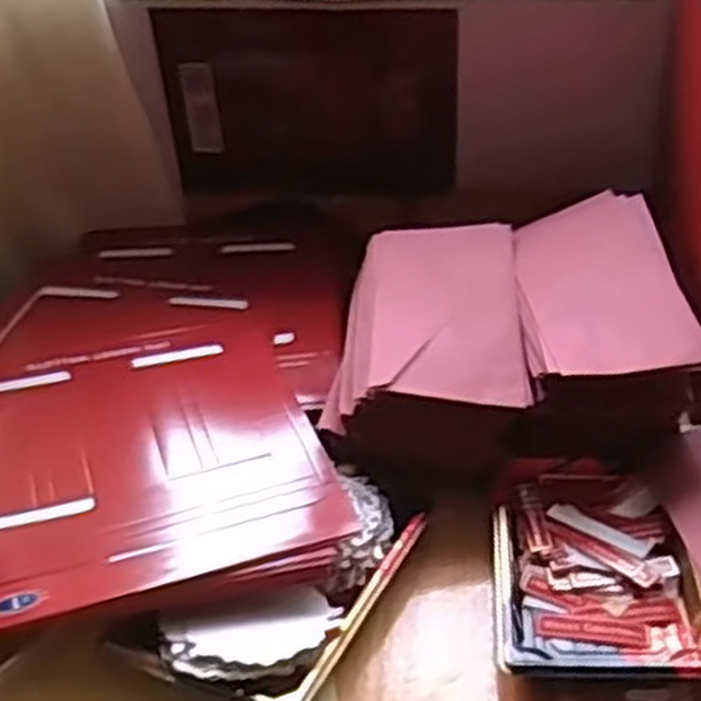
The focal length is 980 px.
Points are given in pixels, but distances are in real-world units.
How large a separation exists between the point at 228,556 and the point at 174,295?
287 mm

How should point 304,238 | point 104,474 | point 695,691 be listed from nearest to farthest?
point 695,691, point 104,474, point 304,238

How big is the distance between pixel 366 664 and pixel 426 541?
0.287 ft

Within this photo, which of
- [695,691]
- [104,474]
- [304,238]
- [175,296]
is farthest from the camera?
[304,238]

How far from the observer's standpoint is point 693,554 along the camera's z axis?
51.4cm

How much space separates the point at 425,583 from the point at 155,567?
0.14 metres

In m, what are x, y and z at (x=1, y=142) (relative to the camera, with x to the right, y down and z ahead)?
(-0.277, -0.166, 0.815)

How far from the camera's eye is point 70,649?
50.2cm

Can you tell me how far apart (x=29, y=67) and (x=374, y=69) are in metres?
0.26

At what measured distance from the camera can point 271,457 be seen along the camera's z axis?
569 millimetres

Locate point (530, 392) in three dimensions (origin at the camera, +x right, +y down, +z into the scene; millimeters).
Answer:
(105, 25, 565)

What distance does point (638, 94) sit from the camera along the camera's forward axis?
0.76m

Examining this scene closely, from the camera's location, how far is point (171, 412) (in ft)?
2.01

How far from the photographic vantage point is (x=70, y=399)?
0.63 m

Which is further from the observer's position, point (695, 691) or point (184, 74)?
point (184, 74)

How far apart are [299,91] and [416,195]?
0.13m

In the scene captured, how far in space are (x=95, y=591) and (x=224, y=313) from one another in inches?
10.77

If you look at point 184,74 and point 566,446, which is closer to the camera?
point 566,446

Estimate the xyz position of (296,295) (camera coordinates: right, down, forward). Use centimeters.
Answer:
(-4.0, -4.1, 74.4)

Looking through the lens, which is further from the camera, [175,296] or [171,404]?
[175,296]

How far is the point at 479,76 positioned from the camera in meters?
0.78

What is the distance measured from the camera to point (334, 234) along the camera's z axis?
83.4 centimetres

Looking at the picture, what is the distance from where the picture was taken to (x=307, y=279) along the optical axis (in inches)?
30.07
